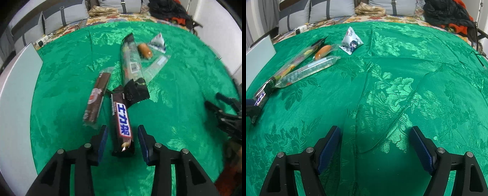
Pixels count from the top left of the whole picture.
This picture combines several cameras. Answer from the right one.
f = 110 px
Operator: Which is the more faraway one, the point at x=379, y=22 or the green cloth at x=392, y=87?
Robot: The point at x=379, y=22
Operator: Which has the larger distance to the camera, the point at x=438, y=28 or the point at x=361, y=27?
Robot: The point at x=438, y=28
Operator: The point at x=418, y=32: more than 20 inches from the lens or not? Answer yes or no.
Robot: No
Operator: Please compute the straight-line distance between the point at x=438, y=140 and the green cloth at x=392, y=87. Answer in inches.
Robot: 3.8 inches
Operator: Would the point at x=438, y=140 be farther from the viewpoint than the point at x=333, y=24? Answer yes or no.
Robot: No
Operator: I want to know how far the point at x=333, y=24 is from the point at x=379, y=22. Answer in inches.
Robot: 20.5 inches
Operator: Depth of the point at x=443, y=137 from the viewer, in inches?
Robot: 4.1 inches
